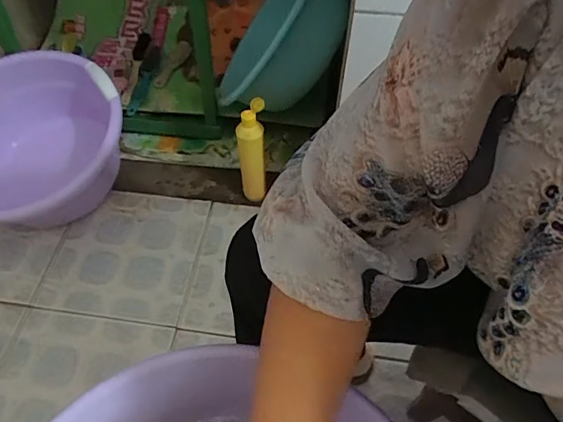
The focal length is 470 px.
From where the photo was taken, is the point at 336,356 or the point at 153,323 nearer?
the point at 336,356

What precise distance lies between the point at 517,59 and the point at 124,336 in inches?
31.53

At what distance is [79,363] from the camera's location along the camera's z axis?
0.818 meters

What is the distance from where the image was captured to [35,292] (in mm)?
904

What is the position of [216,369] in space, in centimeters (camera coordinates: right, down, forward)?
(-6.0, 14.7, 43.2)

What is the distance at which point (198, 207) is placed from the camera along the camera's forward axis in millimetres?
1005

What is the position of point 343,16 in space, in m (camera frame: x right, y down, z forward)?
(0.125, -0.398, 0.958)

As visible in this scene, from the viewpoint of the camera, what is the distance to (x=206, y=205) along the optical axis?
100.3cm

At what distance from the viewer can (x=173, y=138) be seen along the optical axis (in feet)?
3.683

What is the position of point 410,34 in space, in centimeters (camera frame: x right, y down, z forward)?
(7.5, -10.2, 27.4)

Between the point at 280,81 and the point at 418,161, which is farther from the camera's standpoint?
the point at 280,81

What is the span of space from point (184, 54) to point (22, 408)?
36.81 inches

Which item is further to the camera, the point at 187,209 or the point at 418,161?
the point at 187,209

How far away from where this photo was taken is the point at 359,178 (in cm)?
31.3

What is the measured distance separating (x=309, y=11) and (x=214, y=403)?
0.713 metres

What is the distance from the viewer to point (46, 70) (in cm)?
98.8

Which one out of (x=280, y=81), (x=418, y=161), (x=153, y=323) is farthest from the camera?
(x=280, y=81)

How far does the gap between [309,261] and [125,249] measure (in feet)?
2.368

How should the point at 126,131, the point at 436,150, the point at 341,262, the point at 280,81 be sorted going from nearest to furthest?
the point at 436,150 < the point at 341,262 < the point at 280,81 < the point at 126,131

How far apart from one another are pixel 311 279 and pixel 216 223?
2.172 ft

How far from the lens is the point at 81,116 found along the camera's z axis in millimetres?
1035

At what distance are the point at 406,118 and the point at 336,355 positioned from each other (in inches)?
6.75

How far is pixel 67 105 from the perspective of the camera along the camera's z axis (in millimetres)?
1036
